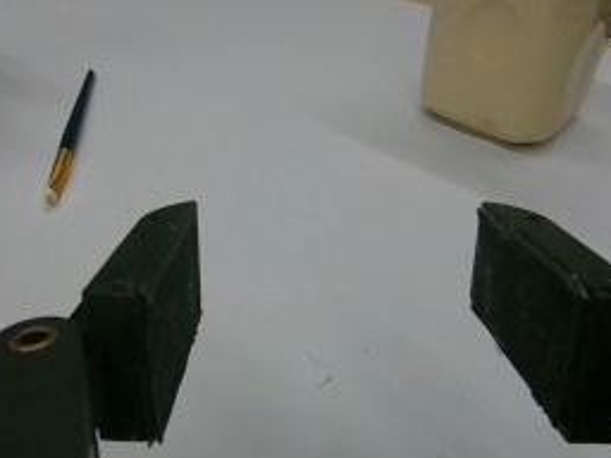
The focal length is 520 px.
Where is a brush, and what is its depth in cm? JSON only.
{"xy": [70, 137], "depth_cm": 28.9}
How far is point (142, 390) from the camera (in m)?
0.071
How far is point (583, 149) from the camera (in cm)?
29.1
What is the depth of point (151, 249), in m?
0.080
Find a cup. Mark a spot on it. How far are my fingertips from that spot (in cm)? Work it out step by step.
Where the fingertips would meet: pixel (333, 237), depth ≈ 11.2 cm
Cup: pixel (531, 27), depth ≈ 24.8 cm
Ahead = object depth − fingertip depth = 24.8 − 11.2 = 13.6 cm
Right of the fingertips ≈ 10.6 cm
Down from the fingertips ≈ -9.3 cm
Straight-line distance = √(ahead² + right² + down²) = √(13.6² + 10.6² + (-9.3)²) = 19.6 cm
